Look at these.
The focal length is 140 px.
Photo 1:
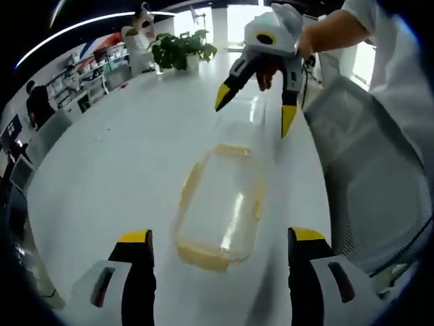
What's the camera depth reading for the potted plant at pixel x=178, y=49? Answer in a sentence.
From where the picture was taken, the potted plant at pixel x=178, y=49 is about 20.7 in away.
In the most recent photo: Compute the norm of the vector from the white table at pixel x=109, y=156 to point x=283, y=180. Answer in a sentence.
The actual distance between the white table at pixel x=109, y=156 and point x=283, y=180 is close to 15.2 in.
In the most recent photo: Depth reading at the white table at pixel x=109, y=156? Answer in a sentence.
The white table at pixel x=109, y=156 is at a depth of 11.0 in.
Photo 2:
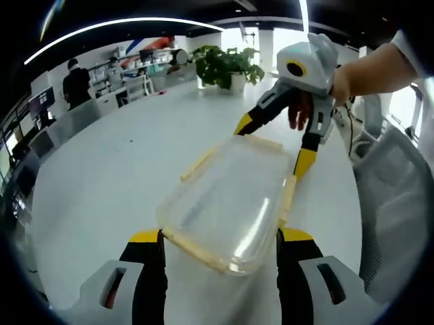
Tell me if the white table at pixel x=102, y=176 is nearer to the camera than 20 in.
Yes.
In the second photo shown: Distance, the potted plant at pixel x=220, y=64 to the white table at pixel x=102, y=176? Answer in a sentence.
distance from the potted plant at pixel x=220, y=64 to the white table at pixel x=102, y=176 is roughly 25.3 in
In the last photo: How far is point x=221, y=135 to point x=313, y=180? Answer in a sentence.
The direct distance between point x=221, y=135 and point x=313, y=180 works out to 9.6 in.
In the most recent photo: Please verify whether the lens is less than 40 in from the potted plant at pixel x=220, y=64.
Yes.
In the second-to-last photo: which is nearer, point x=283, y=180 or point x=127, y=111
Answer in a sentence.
Between point x=283, y=180 and point x=127, y=111, the one more in the foreground is point x=283, y=180.
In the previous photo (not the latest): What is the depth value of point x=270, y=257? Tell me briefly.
Point x=270, y=257 has a depth from the camera of 5.8 in.
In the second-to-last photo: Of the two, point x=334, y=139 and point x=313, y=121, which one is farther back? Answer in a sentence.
Of the two, point x=334, y=139 and point x=313, y=121, the farther is point x=313, y=121.
